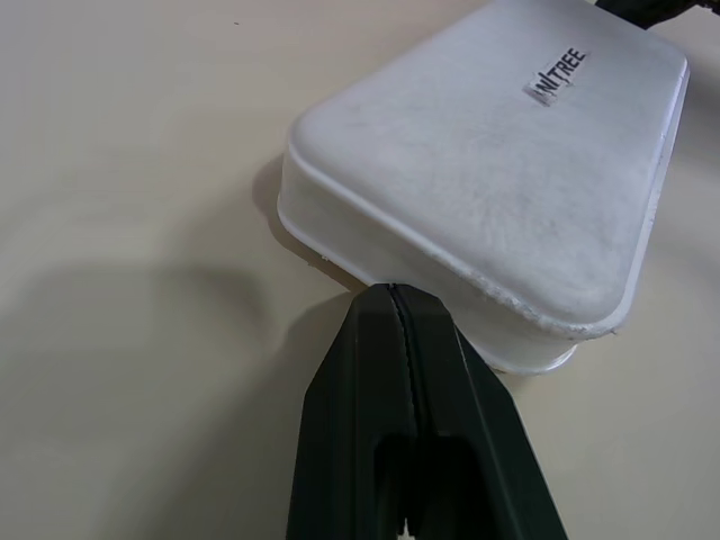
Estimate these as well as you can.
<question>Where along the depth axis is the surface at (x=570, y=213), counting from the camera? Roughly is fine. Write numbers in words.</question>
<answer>ten centimetres</answer>
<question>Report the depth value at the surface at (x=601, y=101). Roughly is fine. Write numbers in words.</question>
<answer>fourteen centimetres</answer>
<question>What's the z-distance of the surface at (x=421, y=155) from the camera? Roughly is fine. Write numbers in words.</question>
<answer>ten centimetres</answer>
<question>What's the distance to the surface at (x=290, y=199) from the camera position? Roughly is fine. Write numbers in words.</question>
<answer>ten centimetres</answer>
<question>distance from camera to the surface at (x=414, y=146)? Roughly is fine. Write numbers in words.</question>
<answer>ten centimetres</answer>
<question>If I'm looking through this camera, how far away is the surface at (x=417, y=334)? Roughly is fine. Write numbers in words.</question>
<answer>seven centimetres</answer>
